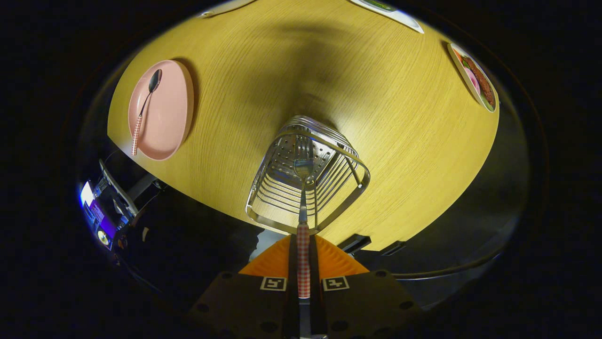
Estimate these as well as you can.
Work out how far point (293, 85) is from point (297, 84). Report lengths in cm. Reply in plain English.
The 3D distance between point (293, 85) and point (297, 84) comes to 0.5 cm.
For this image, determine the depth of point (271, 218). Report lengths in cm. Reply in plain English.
From the viewpoint of this photo, point (271, 218) is 28.5 cm away.
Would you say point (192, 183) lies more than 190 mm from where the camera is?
yep
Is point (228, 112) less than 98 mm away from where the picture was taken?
nope
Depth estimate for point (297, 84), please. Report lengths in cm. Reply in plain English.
From where the picture was taken, point (297, 84) is about 14.9 cm away.
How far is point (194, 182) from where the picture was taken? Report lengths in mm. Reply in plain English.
The camera sees point (194, 182) at a depth of 247 mm.
